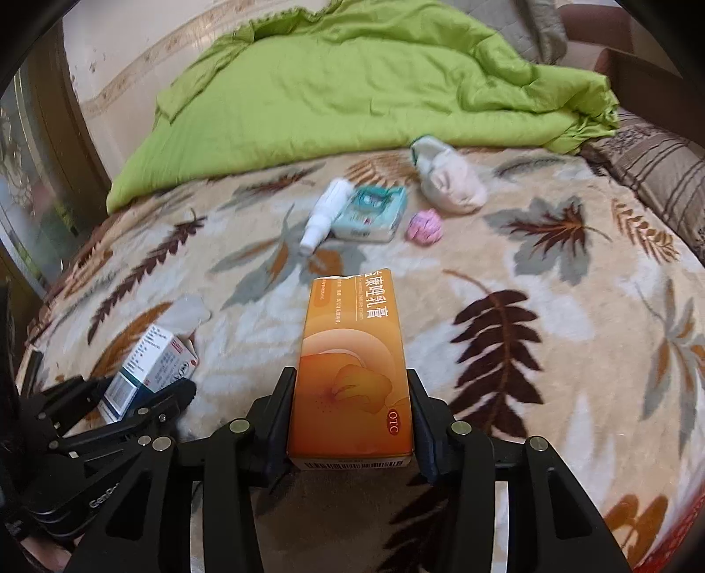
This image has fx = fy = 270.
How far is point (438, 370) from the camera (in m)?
0.135
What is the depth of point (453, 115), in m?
0.352
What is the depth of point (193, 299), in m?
0.218
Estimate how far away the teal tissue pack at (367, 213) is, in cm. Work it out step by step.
Actual span ≈ 5.6 cm
Opposite edges: (340, 212), (403, 215)
Span in the image = √((403 - 340)² + (215 - 212)²) = 63 px
Distance = focal length · actual span / span in the image = 270 · 5.6 / 63 = 24.0 cm
